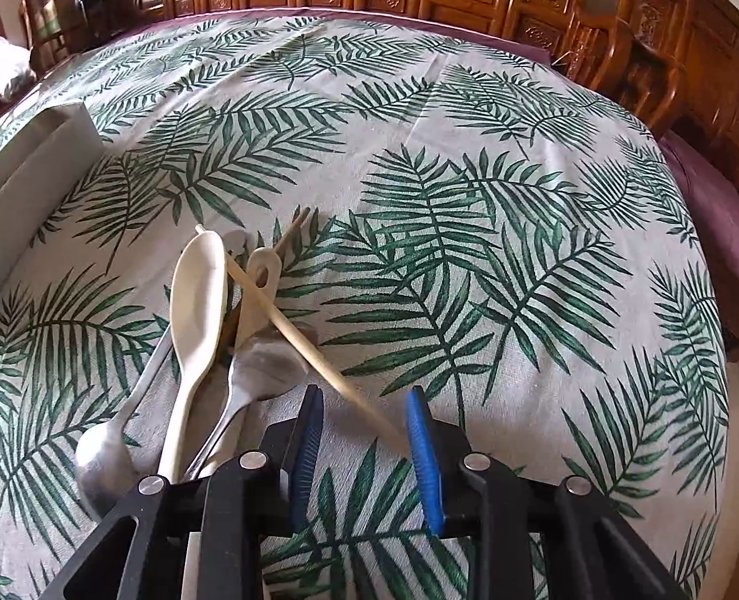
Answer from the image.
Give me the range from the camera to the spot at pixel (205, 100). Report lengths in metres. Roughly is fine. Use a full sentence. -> The distance from the camera to the spot at pixel (205, 100) is 0.24 m.
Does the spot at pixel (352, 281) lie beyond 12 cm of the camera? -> yep
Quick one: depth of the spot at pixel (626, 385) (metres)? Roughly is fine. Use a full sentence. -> The distance between the lens and the spot at pixel (626, 385) is 0.14 m.
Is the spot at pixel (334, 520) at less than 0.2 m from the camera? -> yep
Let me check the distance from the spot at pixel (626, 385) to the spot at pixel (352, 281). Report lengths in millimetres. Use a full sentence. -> The actual distance between the spot at pixel (626, 385) and the spot at pixel (352, 281) is close to 155 mm.
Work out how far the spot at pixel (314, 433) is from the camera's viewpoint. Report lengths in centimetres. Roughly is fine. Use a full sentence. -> The spot at pixel (314, 433) is at a depth of 10 cm.
